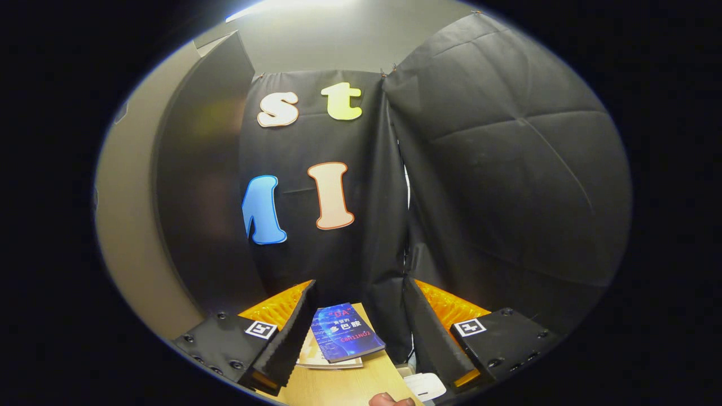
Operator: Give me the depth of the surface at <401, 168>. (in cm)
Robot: 75.4 cm
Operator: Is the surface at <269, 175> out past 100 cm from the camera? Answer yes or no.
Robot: No
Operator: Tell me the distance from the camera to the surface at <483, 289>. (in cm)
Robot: 38.7 cm
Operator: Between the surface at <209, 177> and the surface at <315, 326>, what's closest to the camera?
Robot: The surface at <209, 177>
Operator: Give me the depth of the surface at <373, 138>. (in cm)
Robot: 80.9 cm
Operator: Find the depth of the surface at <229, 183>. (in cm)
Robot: 38.3 cm
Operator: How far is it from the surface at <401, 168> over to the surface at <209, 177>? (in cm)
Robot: 70.3 cm
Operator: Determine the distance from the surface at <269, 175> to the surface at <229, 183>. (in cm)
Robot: 27.1 cm
